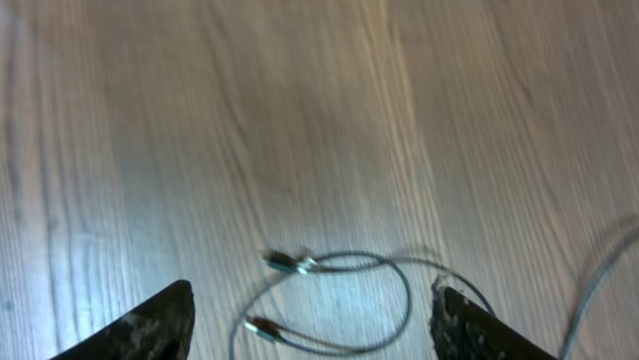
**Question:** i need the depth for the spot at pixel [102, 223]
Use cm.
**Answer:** 31.1 cm.

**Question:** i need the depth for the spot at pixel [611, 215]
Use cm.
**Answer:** 35.1 cm.

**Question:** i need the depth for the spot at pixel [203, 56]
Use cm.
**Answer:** 32.7 cm.

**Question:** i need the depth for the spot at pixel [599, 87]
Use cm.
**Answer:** 35.9 cm.

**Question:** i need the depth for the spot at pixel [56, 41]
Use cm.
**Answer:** 31.7 cm.

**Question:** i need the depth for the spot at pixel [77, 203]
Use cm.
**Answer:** 31.0 cm.

